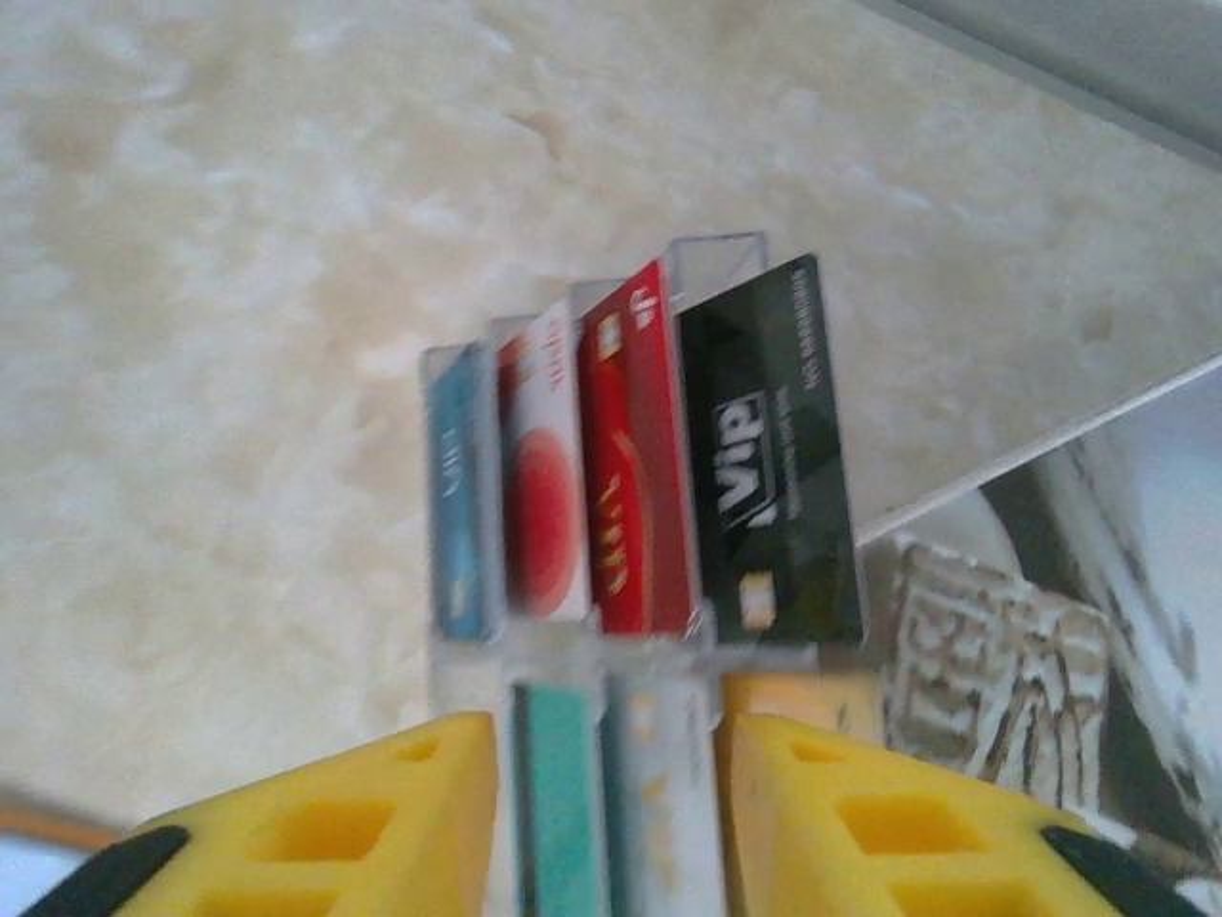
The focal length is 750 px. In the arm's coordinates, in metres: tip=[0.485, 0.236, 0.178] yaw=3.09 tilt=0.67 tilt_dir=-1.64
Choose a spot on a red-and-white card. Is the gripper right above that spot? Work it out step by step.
Red-and-white card: pixel (539, 478)
Going straight down, the gripper lands at: (606, 694)
Offset right in the image ≈ -0.018 m
Offset up in the image ≈ 0.056 m
Image right, in the arm's axes = (cos(yaw), sin(yaw)) = (cos(3.09), sin(3.09)) = (-0.999, 0.052)
Image up, in the arm's axes = (-sin(yaw), cos(yaw)) = (-0.052, -0.999)
Move = offset right × image right + offset up × image up = -0.018 × (-0.999, 0.052) + 0.056 × (-0.052, -0.999) = (0.015, -0.057) m
New position = tip + move = (0.485, 0.236) + (0.015, -0.057) = (0.500, 0.179) m
Distance to move = √(0.015² + (-0.057)²) = 0.059 m
Lined up (within 0.02 m)? 0.059 ≥ 0.02, so no
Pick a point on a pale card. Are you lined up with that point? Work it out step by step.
Pale card: pixel (661, 803)
Going straight down, the gripper lands at: (606, 694)
Offset right in the image ≈ 0.013 m
Offset up in the image ≈ -0.023 m
Image right, in the arm's axes = (cos(yaw), sin(yaw)) = (cos(3.09), sin(3.09)) = (-0.999, 0.052)
Image up, in the arm's axes = (-sin(yaw), cos(yaw)) = (-0.052, -0.999)
Move = offset right × image right + offset up × image up = 0.013 × (-0.999, 0.052) + (-0.023) × (-0.052, -0.999) = (-0.012, 0.024) m
New position = tip + move = (0.485, 0.236) + (-0.012, 0.024) = (0.473, 0.260) m
Distance to move = √((-0.012)² + 0.024²) = 0.027 m
Lined up (within 0.02 m)? 0.027 ≥ 0.02, so no
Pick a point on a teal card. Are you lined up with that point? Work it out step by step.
Teal card: pixel (554, 803)
Going straight down, the gripper lands at: (606, 694)
Offset right in the image ≈ -0.013 m
Offset up in the image ≈ -0.028 m
Image right, in the arm's axes = (cos(yaw), sin(yaw)) = (cos(3.09), sin(3.09)) = (-0.999, 0.052)
Image up, in the arm's axes = (-sin(yaw), cos(yaw)) = (-0.052, -0.999)
Move = offset right × image right + offset up × image up = -0.013 × (-0.999, 0.052) + (-0.028) × (-0.052, -0.999) = (0.014, 0.027) m
New position = tip + move = (0.485, 0.236) + (0.014, 0.027) = (0.499, 0.263) m
Distance to move = √(0.014² + 0.027²) = 0.030 m
Lined up (within 0.02 m)? 0.030 ≥ 0.02, so no
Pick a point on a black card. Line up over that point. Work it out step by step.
Black card: pixel (774, 459)
Going straight down, the gripper lands at: (606, 694)
Offset right in the image ≈ 0.037 m
Offset up in the image ≈ 0.052 m
Image right, in the arm's axes = (cos(yaw), sin(yaw)) = (cos(3.09), sin(3.09)) = (-0.999, 0.052)
Image up, in the arm's axes = (-sin(yaw), cos(yaw)) = (-0.052, -0.999)
Move = offset right × image right + offset up × image up = 0.037 × (-0.999, 0.052) + 0.052 × (-0.052, -0.999) = (-0.040, -0.050) m
New position = tip + move = (0.485, 0.236) + (-0.040, -0.050) = (0.445, 0.186) m
Distance to move = √((-0.040)² + (-0.050)²) = 0.064 m
Lined up already (within 0.02 m)? 0.064 ≥ 0.02, so no
